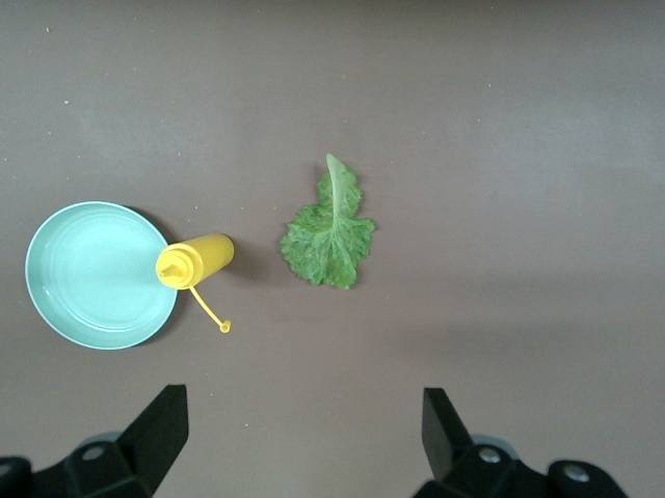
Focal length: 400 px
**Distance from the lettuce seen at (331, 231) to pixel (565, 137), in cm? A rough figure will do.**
33 cm

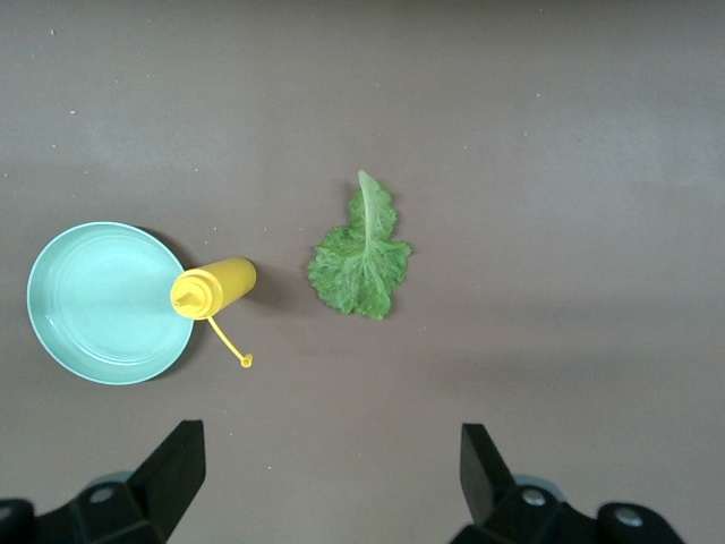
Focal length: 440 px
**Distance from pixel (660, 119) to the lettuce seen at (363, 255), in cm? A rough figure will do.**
39 cm

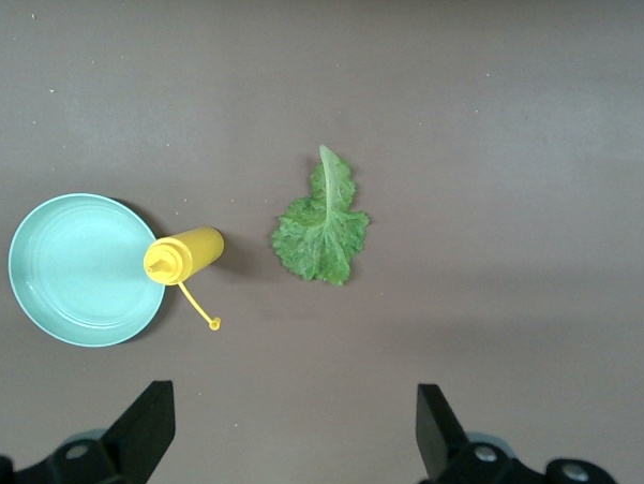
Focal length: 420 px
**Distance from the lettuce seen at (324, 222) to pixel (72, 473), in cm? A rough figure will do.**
43 cm

